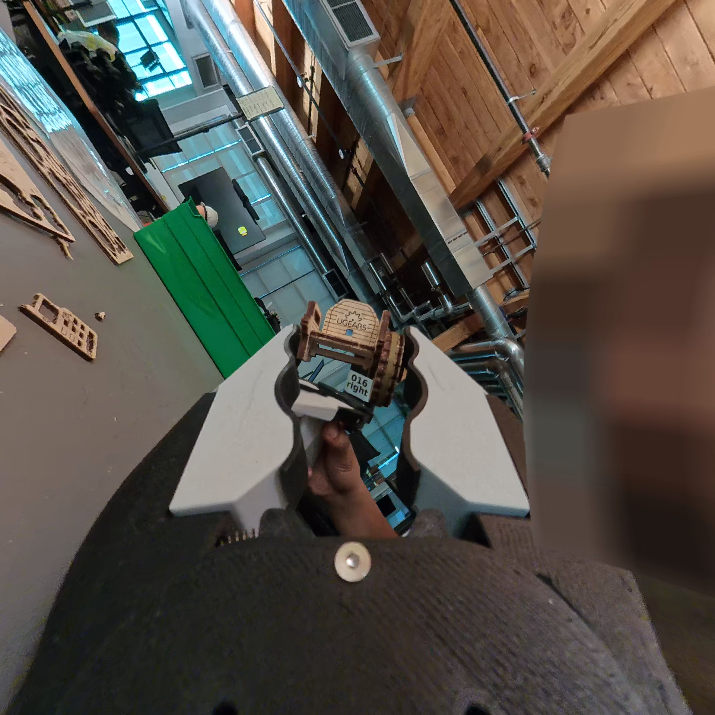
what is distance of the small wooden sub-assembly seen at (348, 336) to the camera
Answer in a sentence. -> Relative to the camera, the small wooden sub-assembly seen at (348, 336) sits at a depth of 0.5 feet.
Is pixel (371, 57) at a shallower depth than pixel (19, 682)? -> No
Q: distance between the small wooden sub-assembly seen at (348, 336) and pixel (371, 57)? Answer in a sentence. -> As the crow flies, the small wooden sub-assembly seen at (348, 336) to pixel (371, 57) is 12.0 feet.
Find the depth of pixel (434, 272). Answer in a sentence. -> The distance from the camera to pixel (434, 272) is 10.4 feet.
